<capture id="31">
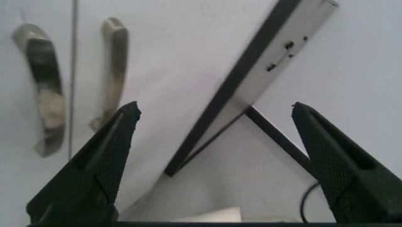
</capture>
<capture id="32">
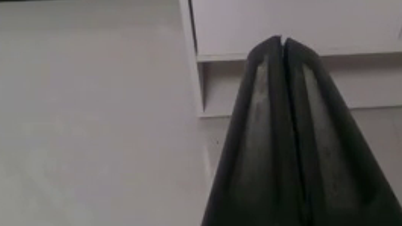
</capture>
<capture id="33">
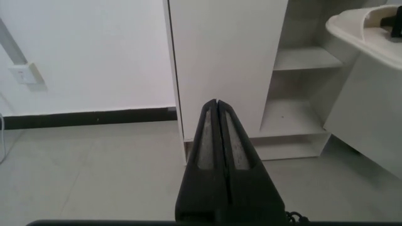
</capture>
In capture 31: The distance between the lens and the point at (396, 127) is 866 millimetres.
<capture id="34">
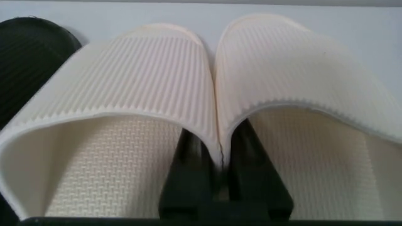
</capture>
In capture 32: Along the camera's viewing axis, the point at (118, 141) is 631 millimetres out.
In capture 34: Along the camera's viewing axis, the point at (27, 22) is 167 millimetres out.
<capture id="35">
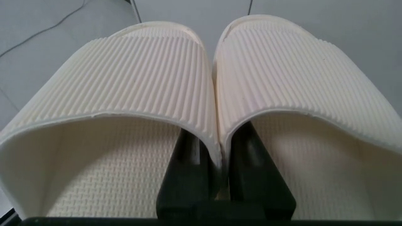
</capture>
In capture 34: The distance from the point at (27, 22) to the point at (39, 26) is 11 millimetres.
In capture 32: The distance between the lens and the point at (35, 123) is 651 millimetres.
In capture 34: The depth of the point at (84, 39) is 177 millimetres.
